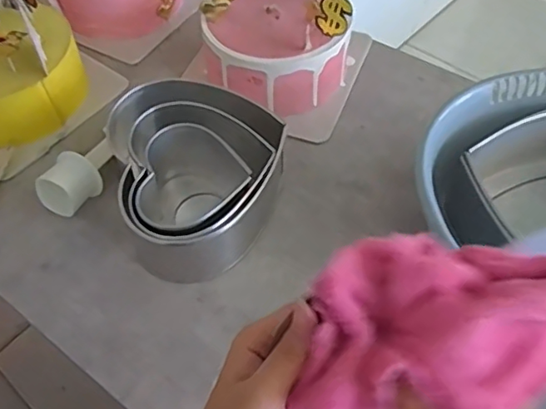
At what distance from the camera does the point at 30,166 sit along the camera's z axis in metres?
0.645

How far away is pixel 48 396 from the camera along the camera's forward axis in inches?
37.83

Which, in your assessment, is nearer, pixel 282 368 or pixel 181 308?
pixel 282 368

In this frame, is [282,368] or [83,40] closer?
[282,368]

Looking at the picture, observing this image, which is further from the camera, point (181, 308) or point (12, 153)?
point (12, 153)

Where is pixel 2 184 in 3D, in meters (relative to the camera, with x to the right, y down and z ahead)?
(-0.311, -0.023, 0.626)

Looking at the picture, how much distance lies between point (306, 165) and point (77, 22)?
0.381 m

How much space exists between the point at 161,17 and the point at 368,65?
295 millimetres

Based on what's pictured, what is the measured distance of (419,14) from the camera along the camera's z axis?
4.779ft

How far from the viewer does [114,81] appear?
75.9 cm

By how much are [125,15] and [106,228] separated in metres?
0.319

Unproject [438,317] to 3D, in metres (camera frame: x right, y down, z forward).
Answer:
(0.068, 0.047, 0.242)

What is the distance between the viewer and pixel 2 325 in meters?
1.011

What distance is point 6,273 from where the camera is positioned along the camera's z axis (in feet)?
1.847

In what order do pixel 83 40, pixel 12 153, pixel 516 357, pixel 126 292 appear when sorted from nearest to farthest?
pixel 516 357
pixel 126 292
pixel 12 153
pixel 83 40

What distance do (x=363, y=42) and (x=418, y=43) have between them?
938mm

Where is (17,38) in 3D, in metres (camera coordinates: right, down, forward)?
(-0.310, -0.200, 0.656)

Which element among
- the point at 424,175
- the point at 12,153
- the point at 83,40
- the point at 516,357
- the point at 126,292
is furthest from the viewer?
the point at 83,40

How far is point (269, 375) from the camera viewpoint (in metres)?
0.263

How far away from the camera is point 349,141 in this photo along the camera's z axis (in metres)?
0.670

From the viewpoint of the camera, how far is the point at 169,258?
572mm

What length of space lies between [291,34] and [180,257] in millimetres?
296

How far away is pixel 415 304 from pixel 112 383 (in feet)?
1.125
